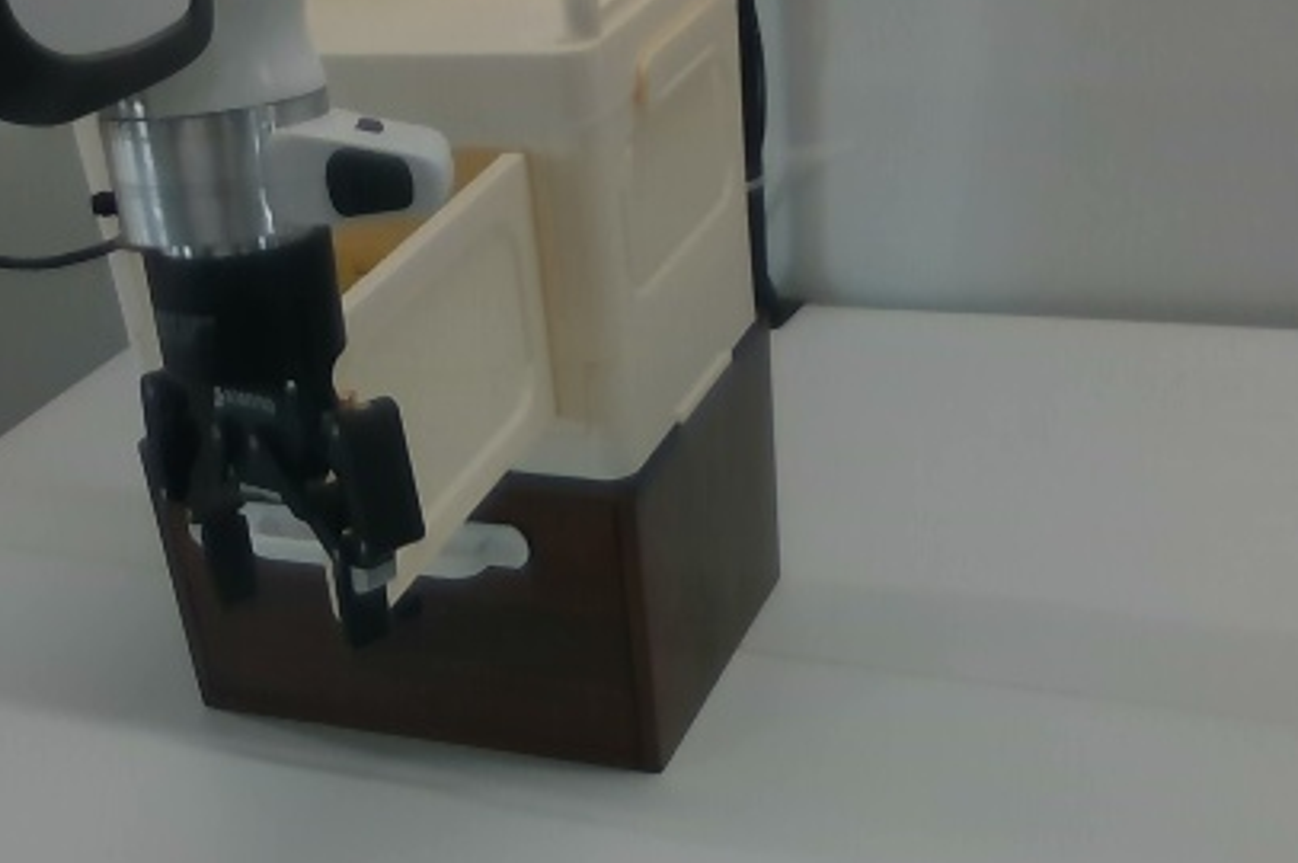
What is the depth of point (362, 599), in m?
0.79
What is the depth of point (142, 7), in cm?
65.3
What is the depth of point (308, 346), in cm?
76.0
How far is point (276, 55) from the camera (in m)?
0.71
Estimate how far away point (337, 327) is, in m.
0.77
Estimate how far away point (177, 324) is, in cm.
75.6
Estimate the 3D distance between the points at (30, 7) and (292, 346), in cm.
17.0
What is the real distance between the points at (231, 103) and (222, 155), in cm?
1.8
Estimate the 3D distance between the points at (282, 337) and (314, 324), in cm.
1.6
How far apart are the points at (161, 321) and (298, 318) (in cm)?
5.6
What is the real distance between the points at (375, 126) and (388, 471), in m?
0.13
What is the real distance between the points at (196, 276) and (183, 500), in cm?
14.0
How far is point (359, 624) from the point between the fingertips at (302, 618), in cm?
5.1
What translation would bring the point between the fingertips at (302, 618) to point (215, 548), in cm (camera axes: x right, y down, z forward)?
-3.9, -3.2, 1.4
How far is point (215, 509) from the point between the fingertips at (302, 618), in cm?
6.3
